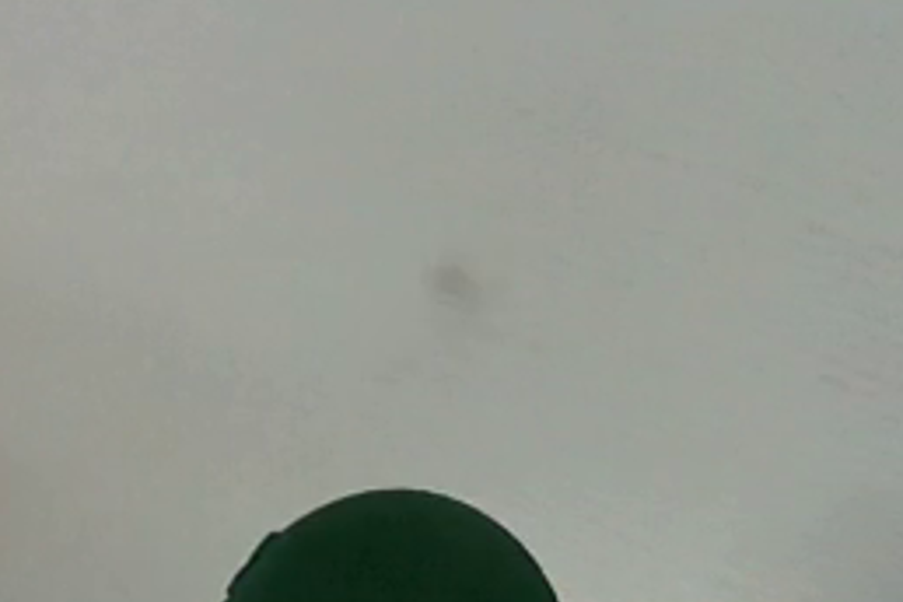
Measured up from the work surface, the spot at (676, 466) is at 0.0 in.
